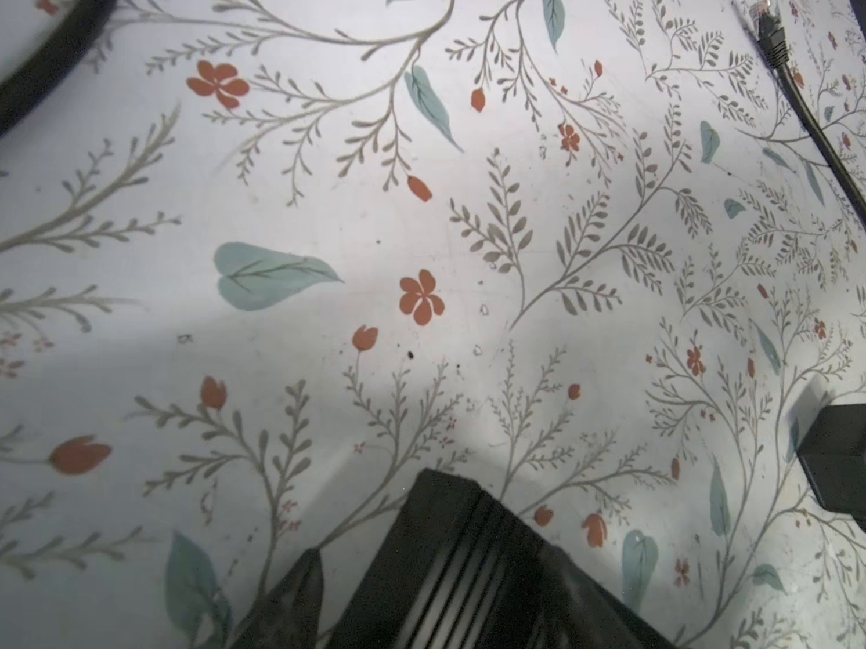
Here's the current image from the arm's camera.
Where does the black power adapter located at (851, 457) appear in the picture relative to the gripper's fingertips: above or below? above
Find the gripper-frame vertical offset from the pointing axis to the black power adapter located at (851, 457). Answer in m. 0.043 down
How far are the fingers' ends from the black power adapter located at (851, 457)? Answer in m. 0.228
